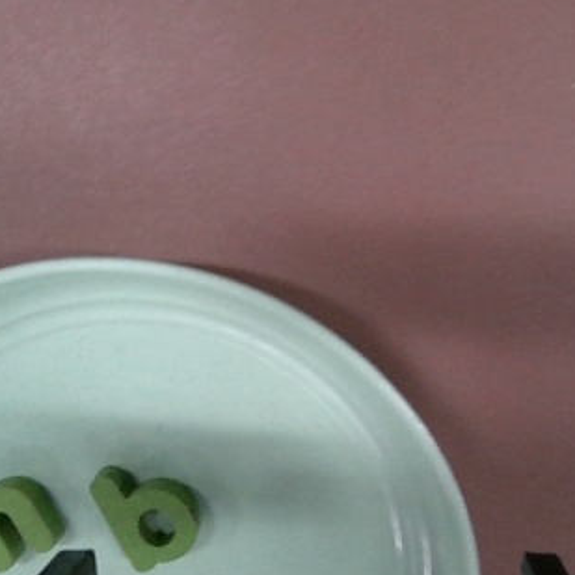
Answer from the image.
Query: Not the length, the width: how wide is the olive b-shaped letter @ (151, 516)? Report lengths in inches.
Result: 1.0 in
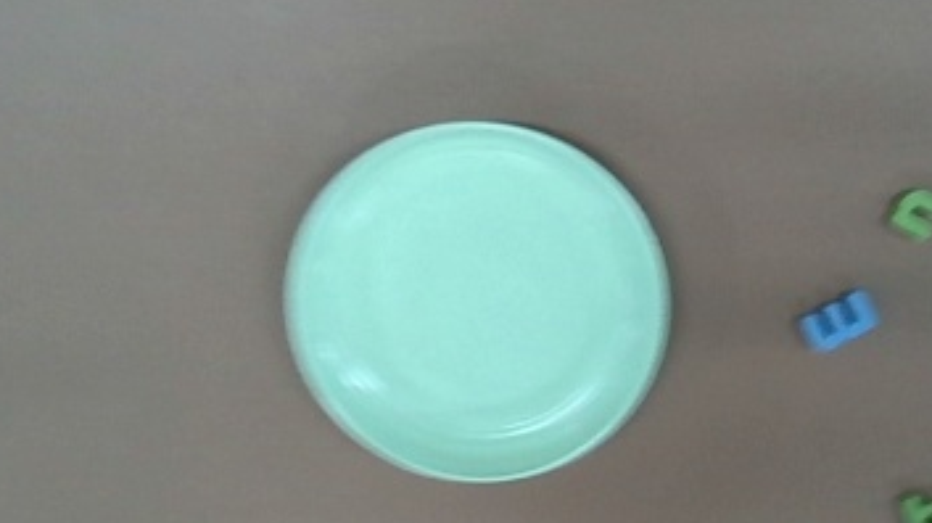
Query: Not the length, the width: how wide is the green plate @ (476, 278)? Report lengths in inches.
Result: 8.0 in
